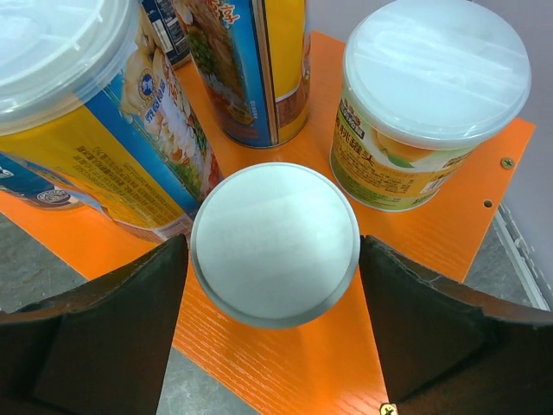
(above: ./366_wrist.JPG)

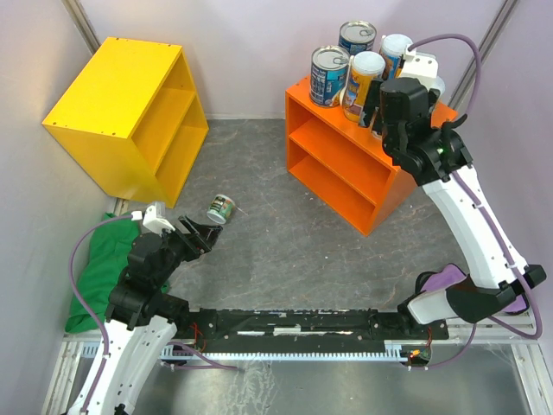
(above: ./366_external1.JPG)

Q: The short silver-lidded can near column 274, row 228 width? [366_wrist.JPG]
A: Around 6.5 cm across.
